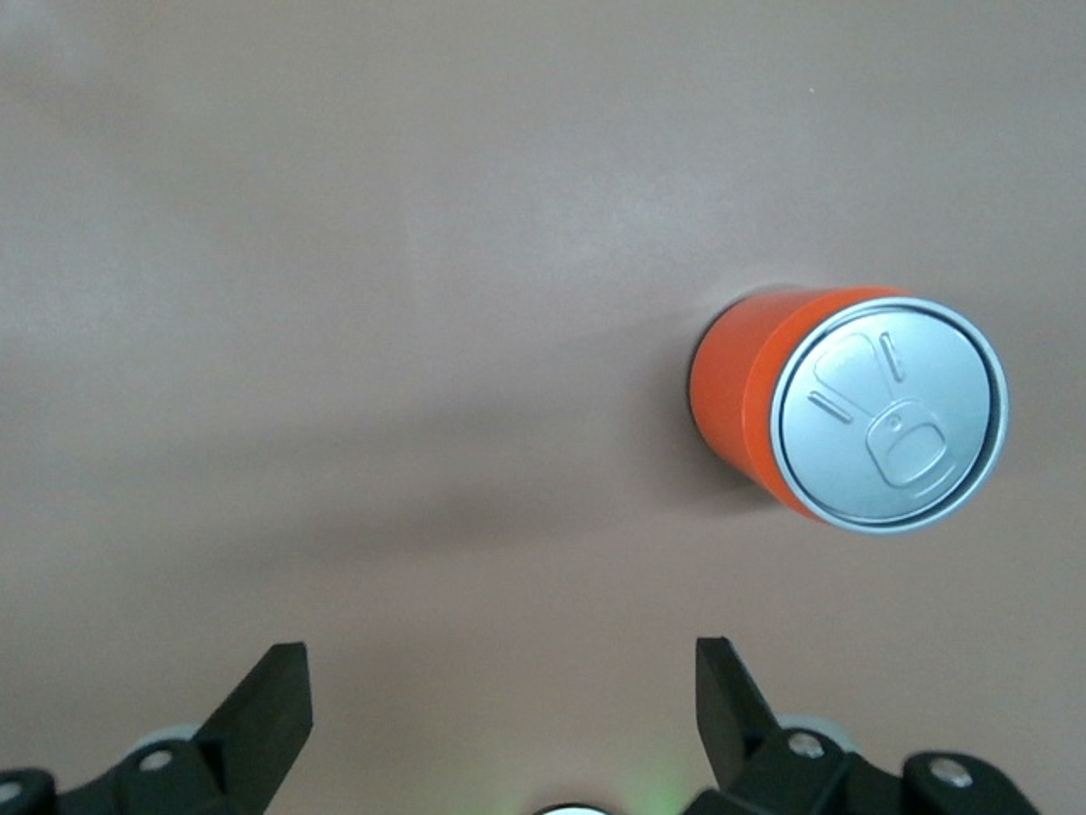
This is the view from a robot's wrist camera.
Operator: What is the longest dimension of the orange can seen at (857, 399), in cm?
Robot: Maybe 24.1 centimeters.
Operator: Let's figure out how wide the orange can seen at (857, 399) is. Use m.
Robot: 0.167 meters wide.
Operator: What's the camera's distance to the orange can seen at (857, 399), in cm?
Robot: 44.2 centimeters or so.
